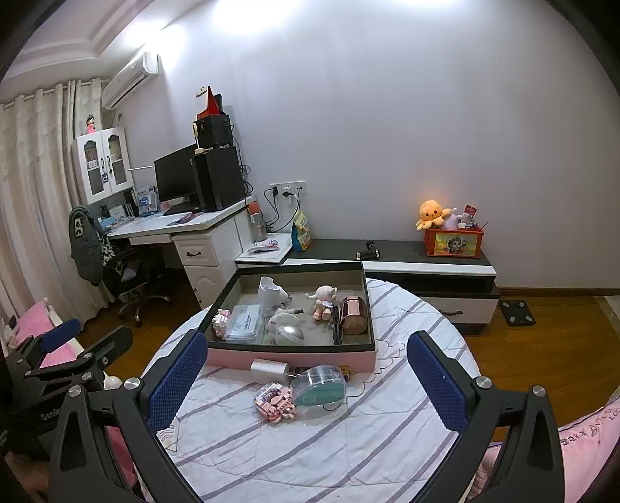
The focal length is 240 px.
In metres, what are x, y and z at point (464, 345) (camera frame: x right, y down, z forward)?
(0.259, 0.130, 0.309)

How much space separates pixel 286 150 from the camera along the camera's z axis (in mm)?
1360

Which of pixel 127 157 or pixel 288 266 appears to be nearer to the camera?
pixel 288 266

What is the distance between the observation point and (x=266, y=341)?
1.289ft

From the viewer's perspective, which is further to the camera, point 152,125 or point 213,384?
point 152,125

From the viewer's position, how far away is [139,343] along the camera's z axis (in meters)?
1.38

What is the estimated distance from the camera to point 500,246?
1.17 metres

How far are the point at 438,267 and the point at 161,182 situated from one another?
1.99 m

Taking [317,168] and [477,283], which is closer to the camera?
[477,283]

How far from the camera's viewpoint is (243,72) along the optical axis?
1154mm

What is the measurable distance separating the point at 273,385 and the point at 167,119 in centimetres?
210.9

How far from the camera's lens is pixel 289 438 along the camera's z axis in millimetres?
235

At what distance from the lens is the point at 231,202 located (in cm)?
139.2

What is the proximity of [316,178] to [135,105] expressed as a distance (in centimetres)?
198.0

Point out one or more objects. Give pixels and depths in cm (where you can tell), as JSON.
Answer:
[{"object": "tray", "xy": [291, 357], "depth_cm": 31.2}, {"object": "pink brick toy", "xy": [274, 402], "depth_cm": 26.5}, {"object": "clear case", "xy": [319, 391]}]

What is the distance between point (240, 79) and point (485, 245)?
1.93 metres

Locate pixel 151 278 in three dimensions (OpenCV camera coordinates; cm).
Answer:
(-124.3, 10.2, 164.4)

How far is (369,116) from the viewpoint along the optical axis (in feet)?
3.65
